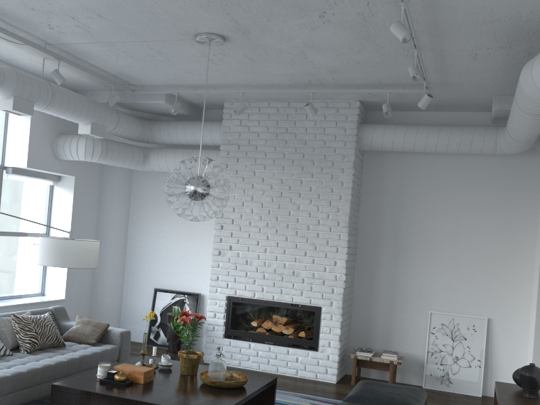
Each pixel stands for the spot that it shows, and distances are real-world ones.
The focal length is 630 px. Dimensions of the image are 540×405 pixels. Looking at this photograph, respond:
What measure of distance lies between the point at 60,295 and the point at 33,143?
2.02 metres

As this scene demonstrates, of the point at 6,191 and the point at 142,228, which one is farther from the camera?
the point at 6,191

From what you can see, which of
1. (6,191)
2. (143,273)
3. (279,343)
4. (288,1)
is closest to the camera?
(288,1)

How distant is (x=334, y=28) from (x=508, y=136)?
2.43 metres

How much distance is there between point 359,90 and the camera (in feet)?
21.5

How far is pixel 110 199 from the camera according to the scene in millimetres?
8545

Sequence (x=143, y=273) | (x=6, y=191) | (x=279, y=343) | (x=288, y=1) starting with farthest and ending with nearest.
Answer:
(x=6, y=191)
(x=143, y=273)
(x=279, y=343)
(x=288, y=1)

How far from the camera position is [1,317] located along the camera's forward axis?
218 inches

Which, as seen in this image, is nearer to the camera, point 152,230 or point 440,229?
point 440,229

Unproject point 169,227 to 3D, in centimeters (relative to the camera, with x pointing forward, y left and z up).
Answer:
(852, 137, -33)

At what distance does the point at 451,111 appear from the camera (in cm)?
749

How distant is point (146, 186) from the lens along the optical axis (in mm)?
8673

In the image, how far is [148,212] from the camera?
8.63 m

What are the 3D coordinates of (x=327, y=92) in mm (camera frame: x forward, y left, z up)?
(6646, -600, 1141)

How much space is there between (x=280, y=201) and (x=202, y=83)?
1632 mm

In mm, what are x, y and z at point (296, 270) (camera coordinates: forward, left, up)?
(7334, -309, -791)

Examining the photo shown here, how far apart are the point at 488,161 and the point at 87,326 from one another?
4791 mm

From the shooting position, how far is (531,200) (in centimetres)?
718

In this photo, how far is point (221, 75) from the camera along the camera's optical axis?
6.59 metres

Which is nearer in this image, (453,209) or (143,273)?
(453,209)

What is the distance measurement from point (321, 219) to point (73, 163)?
3235 millimetres

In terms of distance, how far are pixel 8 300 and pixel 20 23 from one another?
11.4ft

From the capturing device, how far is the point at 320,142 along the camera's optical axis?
7351mm
